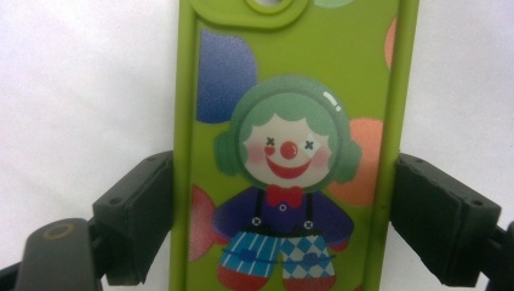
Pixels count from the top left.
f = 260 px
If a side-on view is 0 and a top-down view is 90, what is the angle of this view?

83 deg

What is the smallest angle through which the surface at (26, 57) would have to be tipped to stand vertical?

90 deg

